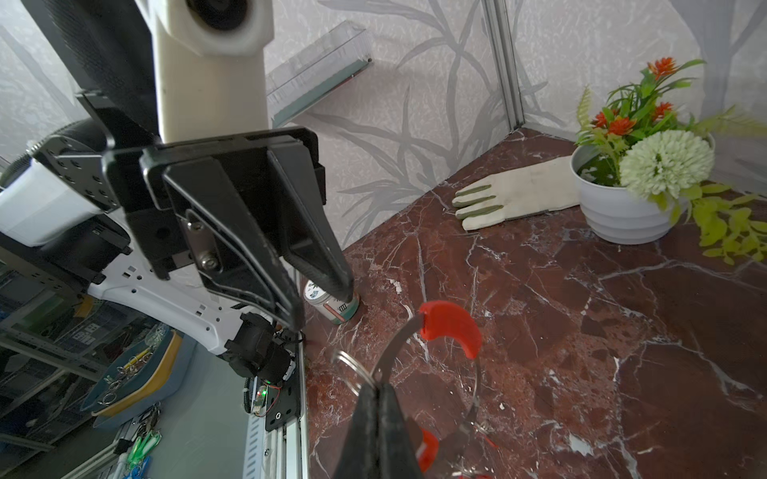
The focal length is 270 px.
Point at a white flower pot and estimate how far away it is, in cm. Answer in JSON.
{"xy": [627, 220], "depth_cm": 34.7}
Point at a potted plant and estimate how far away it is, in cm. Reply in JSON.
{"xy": [643, 157], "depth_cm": 27.4}
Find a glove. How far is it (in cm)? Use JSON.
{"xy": [523, 192], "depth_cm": 53.6}
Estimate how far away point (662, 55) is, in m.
0.402
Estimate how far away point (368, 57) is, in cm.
51.0
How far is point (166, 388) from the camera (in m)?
0.677
